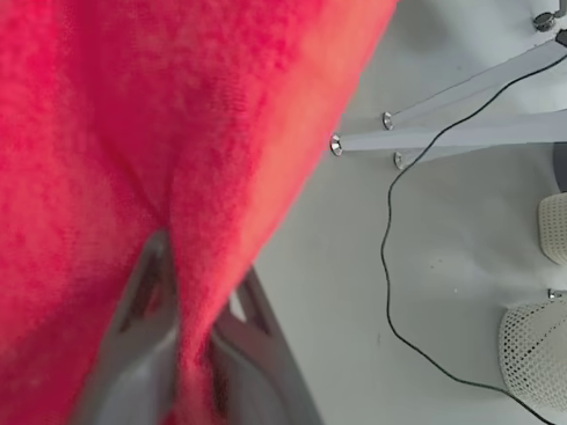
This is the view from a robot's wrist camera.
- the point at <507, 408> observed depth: 5 feet
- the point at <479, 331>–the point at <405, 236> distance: 1 foot
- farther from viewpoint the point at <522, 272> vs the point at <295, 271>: The point at <522, 272>
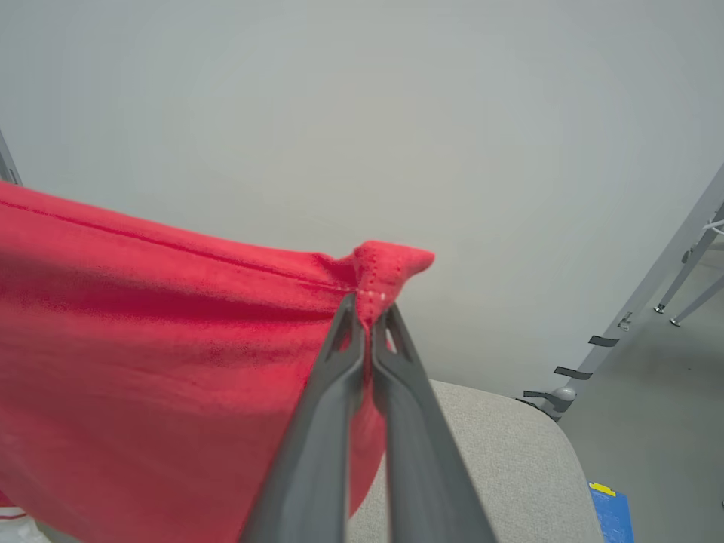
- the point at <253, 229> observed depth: 2 feet
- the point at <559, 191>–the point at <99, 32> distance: 2 feet
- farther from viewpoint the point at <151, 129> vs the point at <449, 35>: The point at <151, 129>
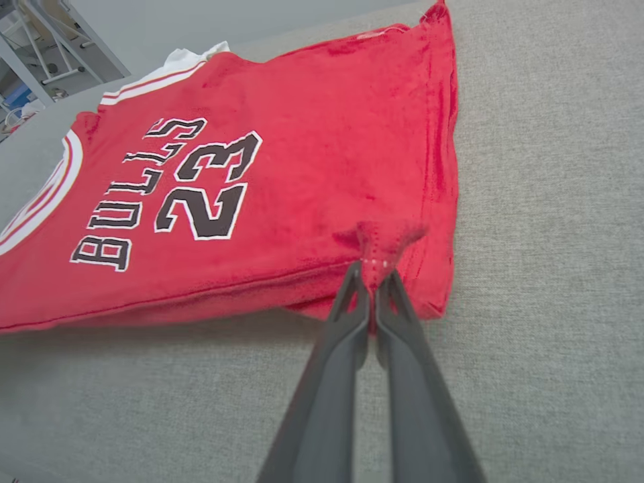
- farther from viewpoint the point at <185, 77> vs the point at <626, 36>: The point at <185, 77>
